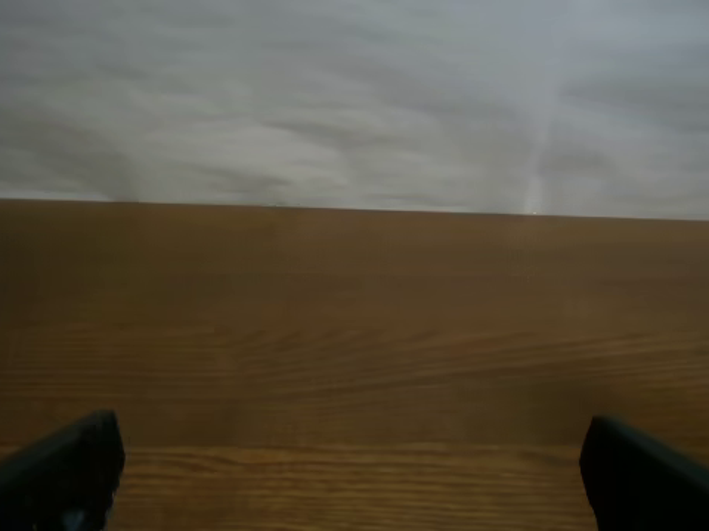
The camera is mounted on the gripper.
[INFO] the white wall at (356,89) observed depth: 58cm.
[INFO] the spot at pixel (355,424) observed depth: 33cm.
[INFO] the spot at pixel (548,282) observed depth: 51cm.
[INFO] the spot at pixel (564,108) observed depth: 60cm.
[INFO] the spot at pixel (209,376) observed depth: 36cm.
